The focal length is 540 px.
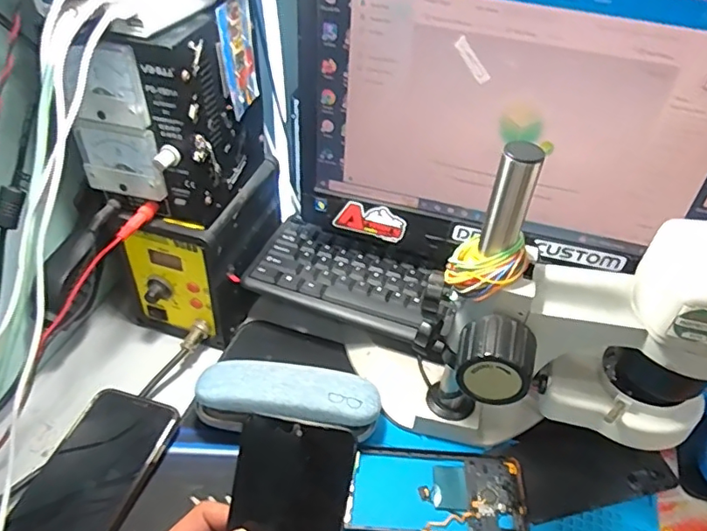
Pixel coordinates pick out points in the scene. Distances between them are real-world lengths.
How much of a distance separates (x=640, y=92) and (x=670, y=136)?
44mm

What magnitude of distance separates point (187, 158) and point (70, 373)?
244 millimetres

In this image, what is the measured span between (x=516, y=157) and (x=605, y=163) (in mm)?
156

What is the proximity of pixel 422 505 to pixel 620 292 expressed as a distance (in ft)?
0.745

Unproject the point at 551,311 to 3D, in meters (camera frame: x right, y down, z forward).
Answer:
(0.134, 0.033, 0.359)

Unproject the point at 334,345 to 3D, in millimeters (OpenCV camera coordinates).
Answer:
(-19, 86, 562)

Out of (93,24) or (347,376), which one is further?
(347,376)

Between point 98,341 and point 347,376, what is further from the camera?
point 98,341

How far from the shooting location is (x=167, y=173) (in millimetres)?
449

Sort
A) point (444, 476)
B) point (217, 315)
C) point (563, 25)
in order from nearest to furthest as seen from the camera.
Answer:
point (563, 25), point (444, 476), point (217, 315)

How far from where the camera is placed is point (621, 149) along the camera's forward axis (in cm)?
43.3

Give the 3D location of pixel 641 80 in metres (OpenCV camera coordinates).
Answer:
(0.209, -0.130, 0.404)

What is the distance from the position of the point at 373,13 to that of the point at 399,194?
0.148 meters

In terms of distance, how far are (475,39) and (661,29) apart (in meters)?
0.125

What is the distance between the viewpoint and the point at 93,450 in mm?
495

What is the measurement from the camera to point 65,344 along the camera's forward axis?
541 mm

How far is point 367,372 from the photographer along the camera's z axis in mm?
519

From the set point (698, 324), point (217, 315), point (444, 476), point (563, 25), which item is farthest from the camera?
point (217, 315)

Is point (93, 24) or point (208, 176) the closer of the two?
point (93, 24)

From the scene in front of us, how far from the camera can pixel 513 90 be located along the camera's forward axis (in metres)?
0.436

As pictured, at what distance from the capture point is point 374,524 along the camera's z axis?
0.412m

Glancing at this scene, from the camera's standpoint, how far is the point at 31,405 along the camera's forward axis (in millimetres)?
477

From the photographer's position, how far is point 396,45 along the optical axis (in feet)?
1.472
